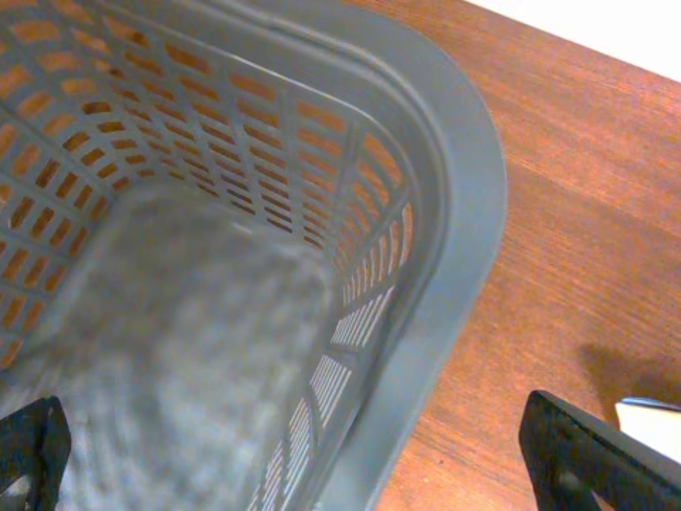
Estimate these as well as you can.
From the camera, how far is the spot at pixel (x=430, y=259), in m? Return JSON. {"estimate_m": 0.144}
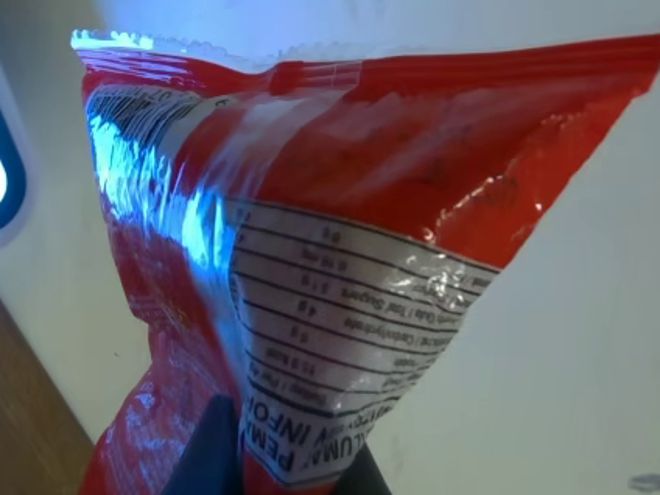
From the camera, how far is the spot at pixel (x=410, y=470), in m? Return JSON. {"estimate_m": 0.324}
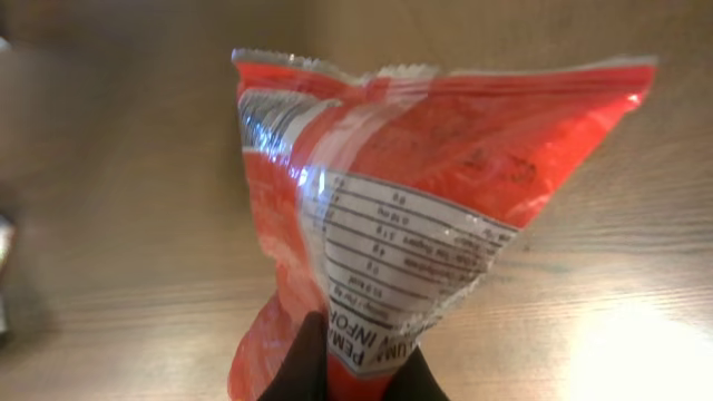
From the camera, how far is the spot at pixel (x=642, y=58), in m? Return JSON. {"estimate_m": 0.204}
